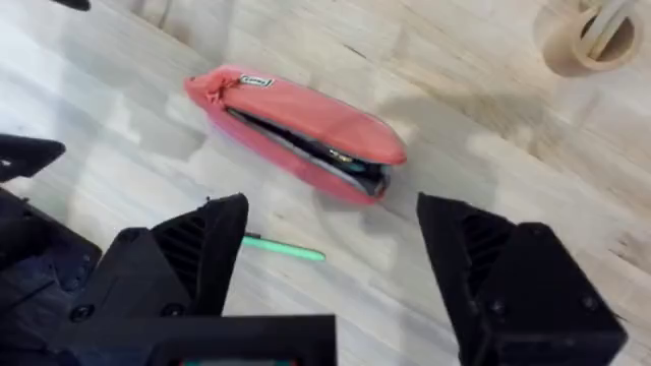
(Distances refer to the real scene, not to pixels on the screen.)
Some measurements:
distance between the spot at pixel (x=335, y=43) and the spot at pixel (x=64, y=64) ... 33.2 centimetres.
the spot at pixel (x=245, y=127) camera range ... 35.4 centimetres.
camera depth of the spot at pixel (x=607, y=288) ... 41.7 centimetres.
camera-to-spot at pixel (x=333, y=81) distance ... 41.7 centimetres.
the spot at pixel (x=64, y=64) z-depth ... 45.3 centimetres.
